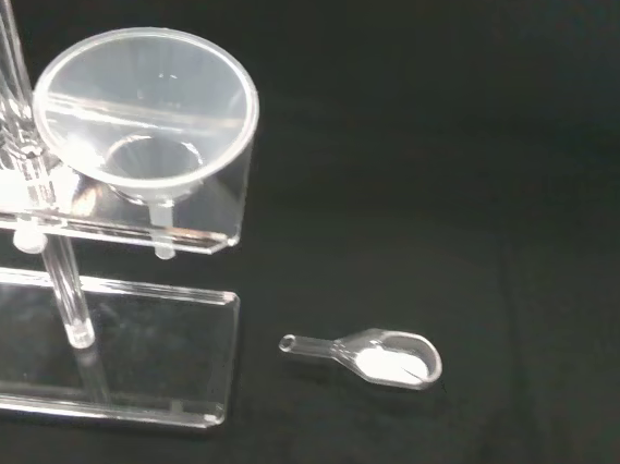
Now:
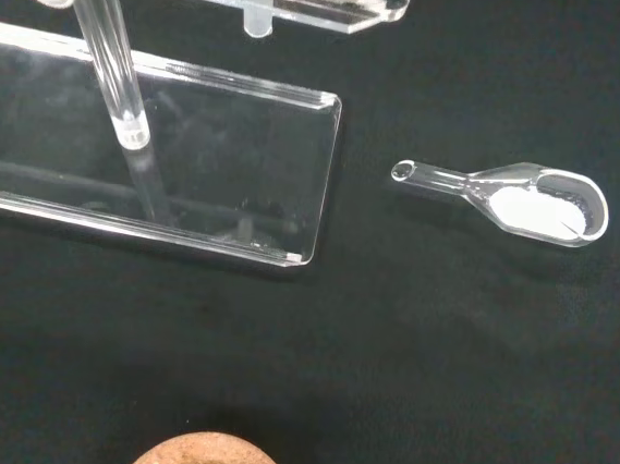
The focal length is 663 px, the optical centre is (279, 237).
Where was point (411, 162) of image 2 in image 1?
[292, 336]
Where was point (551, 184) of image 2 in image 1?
[396, 343]
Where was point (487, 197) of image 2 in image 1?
[353, 357]
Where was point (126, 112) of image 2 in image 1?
[76, 320]
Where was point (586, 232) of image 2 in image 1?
[428, 376]
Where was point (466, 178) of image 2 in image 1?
[334, 344]
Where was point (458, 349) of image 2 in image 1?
out of view
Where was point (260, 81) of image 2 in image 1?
[178, 288]
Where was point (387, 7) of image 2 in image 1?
[228, 238]
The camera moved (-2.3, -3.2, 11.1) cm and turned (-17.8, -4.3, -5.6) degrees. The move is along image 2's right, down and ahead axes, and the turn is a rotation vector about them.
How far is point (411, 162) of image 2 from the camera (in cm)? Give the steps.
Same point in image 1: (292, 336)
Lens distortion: small
Corrected for the turn = (292, 336) rotated by (17.8, 4.3, 5.6) degrees = (343, 132)
Disparity in x = 343 − 411 = -68 px
Pixels from centre = 343 − 279 = 64 px
Depth = (focal length × move right − pixels from centre × move ahead) / disparity = (663 × (-2.3) − 64 × 11.1) / (-68) = (-1524.9 − 710.4) / (-68) = -2235.3 / (-68) = 32.9 cm
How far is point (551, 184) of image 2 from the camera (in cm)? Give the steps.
Same point in image 1: (396, 343)
Lens distortion: small
Corrected for the turn = (396, 343) rotated by (17.8, 4.3, 5.6) degrees = (447, 149)
Disparity in x = 447 − 551 = -104 px
Pixels from centre = 447 − 279 = 168 px
Depth = (focal length × move right − pixels from centre × move ahead) / disparity = (663 × (-2.3) − 168 × 11.1) / (-104) = (-1524.9 − 1864.8) / (-104) = -3389.7 / (-104) = 32.6 cm
